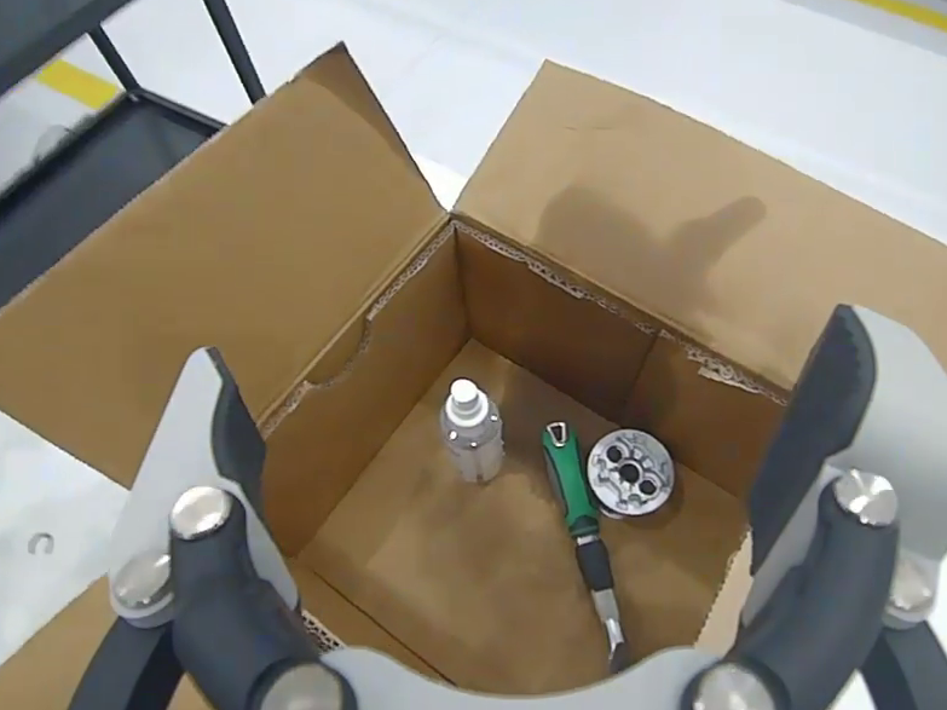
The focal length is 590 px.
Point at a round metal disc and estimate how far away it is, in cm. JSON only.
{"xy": [631, 486], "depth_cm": 38.4}
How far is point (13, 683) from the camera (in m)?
0.218
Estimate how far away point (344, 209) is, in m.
0.339
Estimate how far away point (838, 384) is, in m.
0.086
